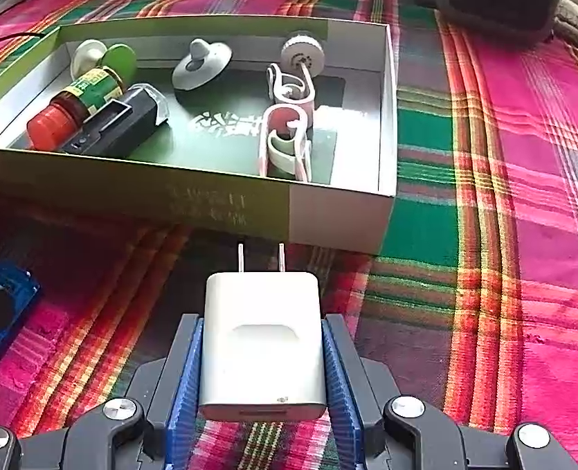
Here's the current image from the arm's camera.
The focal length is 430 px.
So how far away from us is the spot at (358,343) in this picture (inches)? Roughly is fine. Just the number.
6

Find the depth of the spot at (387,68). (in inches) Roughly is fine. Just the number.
8

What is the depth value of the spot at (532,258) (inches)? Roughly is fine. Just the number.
7

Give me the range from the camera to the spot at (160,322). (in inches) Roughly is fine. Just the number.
6

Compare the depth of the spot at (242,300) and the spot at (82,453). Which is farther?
spot at (242,300)

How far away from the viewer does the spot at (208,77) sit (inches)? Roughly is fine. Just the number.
9

